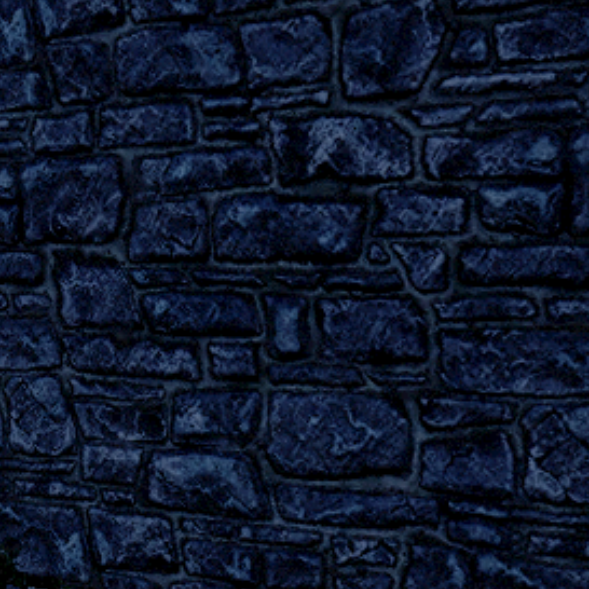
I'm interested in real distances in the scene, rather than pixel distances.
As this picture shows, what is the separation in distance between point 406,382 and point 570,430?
35.2 inches

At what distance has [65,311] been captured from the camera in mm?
4812

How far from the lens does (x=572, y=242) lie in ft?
11.3

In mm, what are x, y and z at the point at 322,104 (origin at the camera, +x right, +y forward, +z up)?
(163, 3754, 1079)

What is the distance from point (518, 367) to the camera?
12.2 feet

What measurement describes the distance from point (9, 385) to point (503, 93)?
385 cm

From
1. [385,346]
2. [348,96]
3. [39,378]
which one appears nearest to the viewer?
[348,96]

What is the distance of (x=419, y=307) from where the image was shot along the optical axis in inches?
151

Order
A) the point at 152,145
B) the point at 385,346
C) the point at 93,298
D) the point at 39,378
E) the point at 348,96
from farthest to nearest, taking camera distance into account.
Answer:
1. the point at 39,378
2. the point at 93,298
3. the point at 152,145
4. the point at 385,346
5. the point at 348,96

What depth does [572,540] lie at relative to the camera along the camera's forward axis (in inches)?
152

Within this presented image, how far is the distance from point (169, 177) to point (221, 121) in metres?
0.50

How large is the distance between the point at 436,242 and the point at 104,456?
8.84 ft

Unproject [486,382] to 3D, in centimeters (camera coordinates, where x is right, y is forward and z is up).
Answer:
(105, 381, -45)

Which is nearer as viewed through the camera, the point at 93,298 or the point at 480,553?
the point at 480,553

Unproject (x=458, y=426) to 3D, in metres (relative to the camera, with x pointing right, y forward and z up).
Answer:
(0.92, 3.94, -0.69)

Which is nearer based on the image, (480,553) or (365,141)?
(365,141)

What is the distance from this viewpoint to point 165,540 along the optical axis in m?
4.93

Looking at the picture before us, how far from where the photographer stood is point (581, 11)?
10.2 feet

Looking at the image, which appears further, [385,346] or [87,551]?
[87,551]

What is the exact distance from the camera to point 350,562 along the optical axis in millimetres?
4423

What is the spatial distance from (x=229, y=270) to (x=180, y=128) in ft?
2.99

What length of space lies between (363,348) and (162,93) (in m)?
1.93

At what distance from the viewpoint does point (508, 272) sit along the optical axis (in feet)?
11.8
